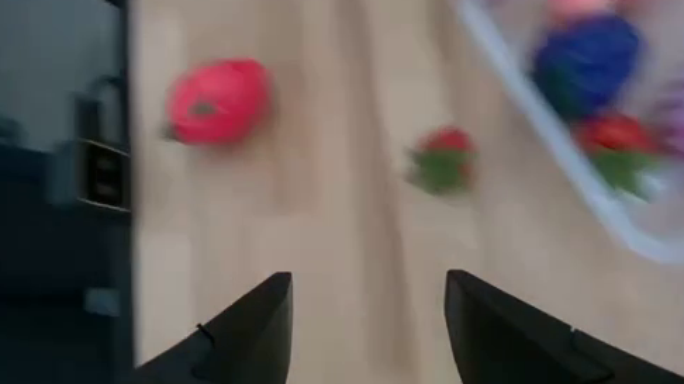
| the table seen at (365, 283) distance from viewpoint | 0.263 metres |
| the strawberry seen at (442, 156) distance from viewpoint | 0.235 metres |
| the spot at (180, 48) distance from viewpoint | 0.339 metres |
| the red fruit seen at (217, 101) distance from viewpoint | 0.270 metres |
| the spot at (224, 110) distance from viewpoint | 0.273 metres |
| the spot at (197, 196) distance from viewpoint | 0.307 metres |
